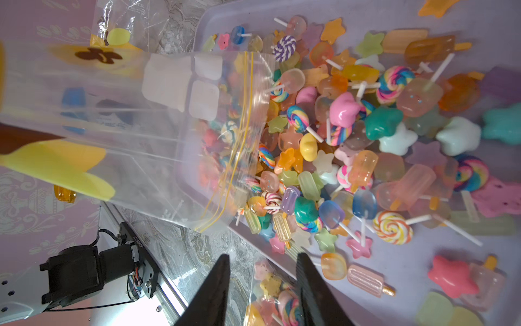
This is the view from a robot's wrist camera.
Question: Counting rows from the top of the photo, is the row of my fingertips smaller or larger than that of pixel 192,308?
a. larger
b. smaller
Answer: b

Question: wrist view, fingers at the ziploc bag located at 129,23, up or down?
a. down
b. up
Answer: b

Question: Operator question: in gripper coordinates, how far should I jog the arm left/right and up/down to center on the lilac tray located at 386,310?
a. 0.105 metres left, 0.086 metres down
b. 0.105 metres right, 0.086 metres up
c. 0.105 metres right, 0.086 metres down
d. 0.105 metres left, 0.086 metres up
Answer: c

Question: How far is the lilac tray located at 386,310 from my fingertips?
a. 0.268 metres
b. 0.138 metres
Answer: b

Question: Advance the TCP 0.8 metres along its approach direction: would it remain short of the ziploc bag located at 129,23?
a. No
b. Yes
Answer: a

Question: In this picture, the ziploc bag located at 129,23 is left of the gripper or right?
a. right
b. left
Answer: b

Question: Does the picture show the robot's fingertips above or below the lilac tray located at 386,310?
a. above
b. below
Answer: a

